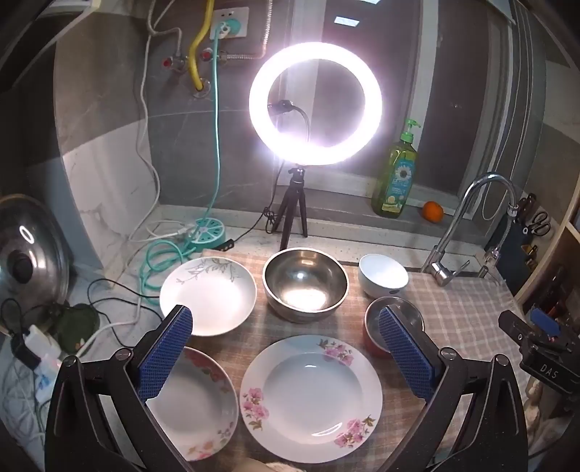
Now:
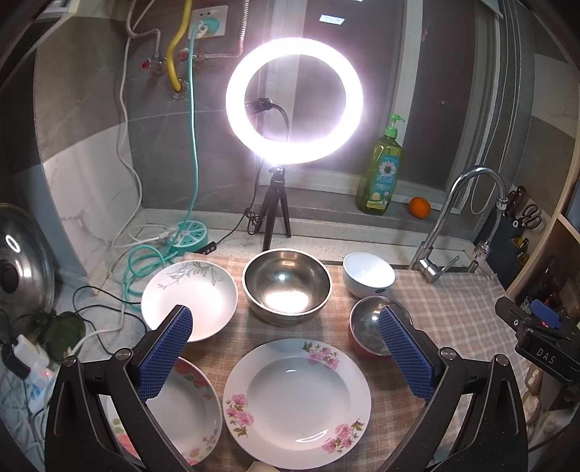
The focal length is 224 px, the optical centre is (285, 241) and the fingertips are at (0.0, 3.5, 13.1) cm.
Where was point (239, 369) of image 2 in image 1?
[256, 364]
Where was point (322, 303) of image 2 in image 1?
[339, 302]
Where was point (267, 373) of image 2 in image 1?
[284, 368]
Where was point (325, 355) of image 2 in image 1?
[340, 352]
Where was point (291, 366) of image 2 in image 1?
[308, 362]
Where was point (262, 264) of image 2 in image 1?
[282, 262]
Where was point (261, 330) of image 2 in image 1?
[278, 326]
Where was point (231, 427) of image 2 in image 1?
[246, 420]
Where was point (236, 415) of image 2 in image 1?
[252, 408]
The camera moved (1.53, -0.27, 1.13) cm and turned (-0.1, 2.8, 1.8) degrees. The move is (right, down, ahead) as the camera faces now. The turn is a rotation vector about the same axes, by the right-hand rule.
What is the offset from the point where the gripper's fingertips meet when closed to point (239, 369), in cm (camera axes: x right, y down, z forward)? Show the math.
Match in image 1: (256, 364)
Lens distortion: too large to triangulate
Estimated depth: about 27.1 cm
Right of the camera: about -6.4 cm
Down from the camera: about 17.8 cm
Offset = (right, down, depth) - fingertips = (-6.4, 17.8, 27.1) - (0.0, 3.5, 13.1) = (-6.4, 14.3, 14.0) cm
Between the fingers? no
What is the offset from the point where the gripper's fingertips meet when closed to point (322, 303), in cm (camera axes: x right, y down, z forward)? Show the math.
Match in image 1: (339, 302)
Lens distortion: small
With the camera's turn undone = (339, 302) rotated by (0.1, -2.8, -1.8) degrees = (329, 299)
Shift in x = 329 - 322 = 7 px, too small to triangulate
Estimated depth: about 32.3 cm
Right of the camera: about 5.5 cm
Down from the camera: about 9.3 cm
Offset = (right, down, depth) - fingertips = (5.5, 9.3, 32.3) - (0.0, 3.5, 13.1) = (5.5, 5.8, 19.2) cm
Between the fingers? no
